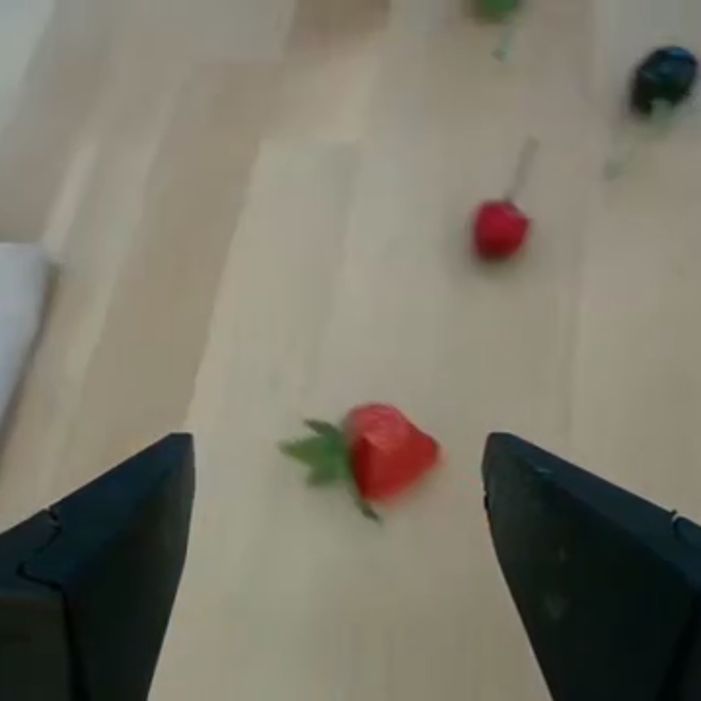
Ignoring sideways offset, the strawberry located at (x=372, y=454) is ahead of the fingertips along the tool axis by 4 inches.
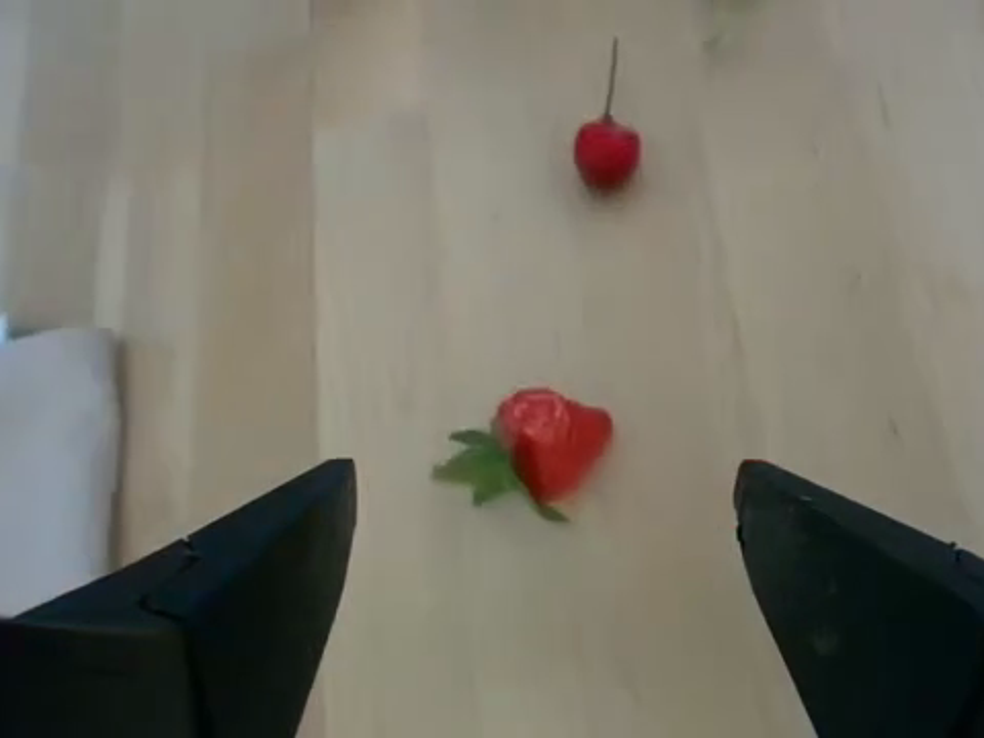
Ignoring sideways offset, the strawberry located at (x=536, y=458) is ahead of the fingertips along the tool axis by 3 inches.
